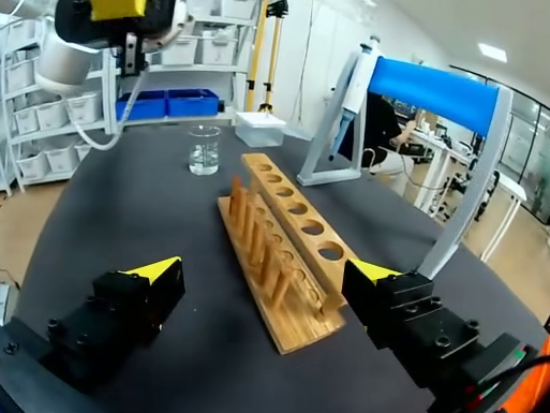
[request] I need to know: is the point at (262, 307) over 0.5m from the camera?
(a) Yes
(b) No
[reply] (b)
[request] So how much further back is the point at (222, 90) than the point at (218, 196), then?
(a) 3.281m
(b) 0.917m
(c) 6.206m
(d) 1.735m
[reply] (d)
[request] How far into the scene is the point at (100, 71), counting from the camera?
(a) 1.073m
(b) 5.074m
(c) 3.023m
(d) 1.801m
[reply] (a)
